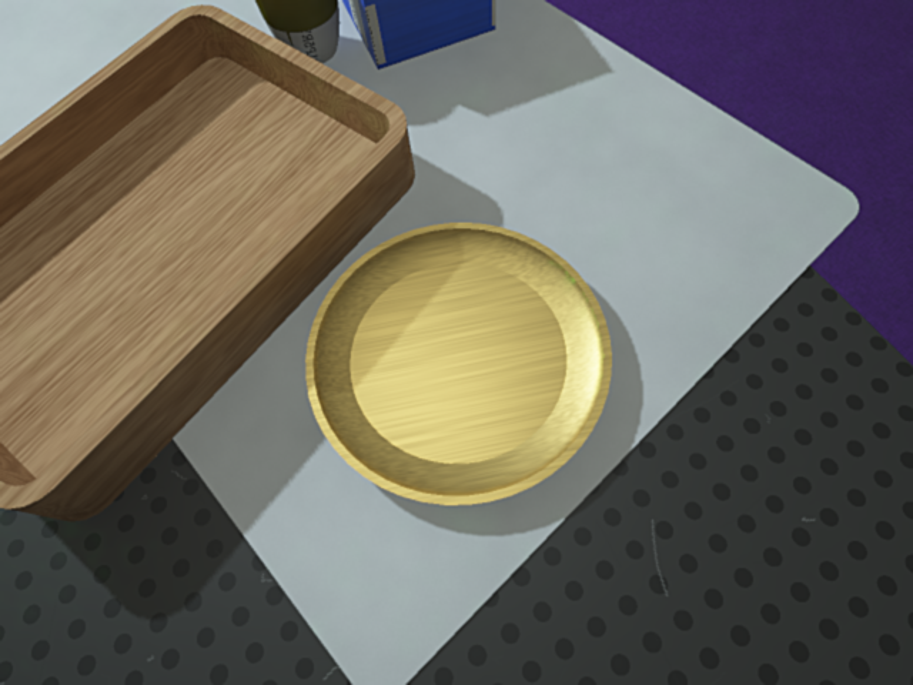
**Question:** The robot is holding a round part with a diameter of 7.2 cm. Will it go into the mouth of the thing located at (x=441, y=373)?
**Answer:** Yes

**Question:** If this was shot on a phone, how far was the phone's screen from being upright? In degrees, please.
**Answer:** Approximately 65 deg

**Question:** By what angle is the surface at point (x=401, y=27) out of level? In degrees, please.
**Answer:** Approximately 90 deg

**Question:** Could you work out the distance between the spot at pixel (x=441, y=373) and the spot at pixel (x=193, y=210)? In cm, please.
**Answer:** Approximately 17.2 cm

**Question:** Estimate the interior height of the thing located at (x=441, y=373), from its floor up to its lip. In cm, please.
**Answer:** Approximately 0.9 cm

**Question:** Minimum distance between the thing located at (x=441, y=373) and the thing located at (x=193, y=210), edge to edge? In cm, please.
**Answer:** Approximately 1.3 cm

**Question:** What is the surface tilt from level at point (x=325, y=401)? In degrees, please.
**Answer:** Approximately 34 deg

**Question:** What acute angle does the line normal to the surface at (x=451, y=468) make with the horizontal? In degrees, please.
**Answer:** Approximately 71 deg

